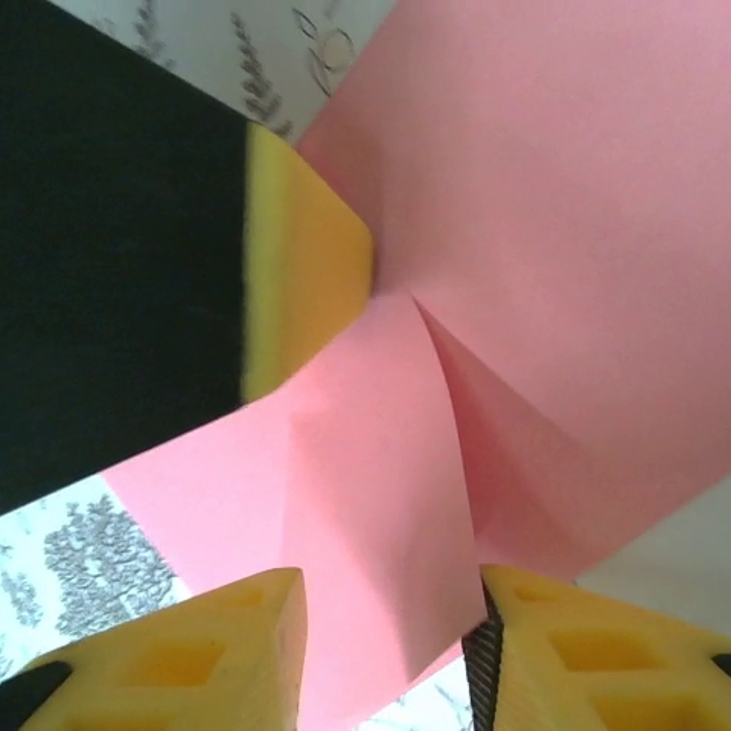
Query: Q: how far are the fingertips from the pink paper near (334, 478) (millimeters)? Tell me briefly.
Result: Around 33 mm to the pink paper near (334, 478).
